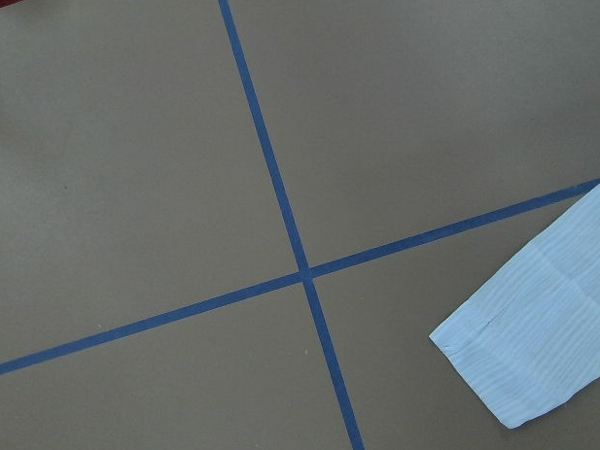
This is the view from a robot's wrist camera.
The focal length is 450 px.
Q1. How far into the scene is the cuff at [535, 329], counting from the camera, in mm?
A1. It's about 399mm away.

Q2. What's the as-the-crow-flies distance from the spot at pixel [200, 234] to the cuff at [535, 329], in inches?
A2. I'd say 12.6in.

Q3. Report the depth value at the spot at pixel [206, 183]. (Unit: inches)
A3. That's 18.0in.

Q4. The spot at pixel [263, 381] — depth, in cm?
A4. Somewhere near 41.1cm.

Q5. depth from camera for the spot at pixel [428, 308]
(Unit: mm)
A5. It's about 413mm away.

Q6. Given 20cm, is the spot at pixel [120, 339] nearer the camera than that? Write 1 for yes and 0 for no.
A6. 0

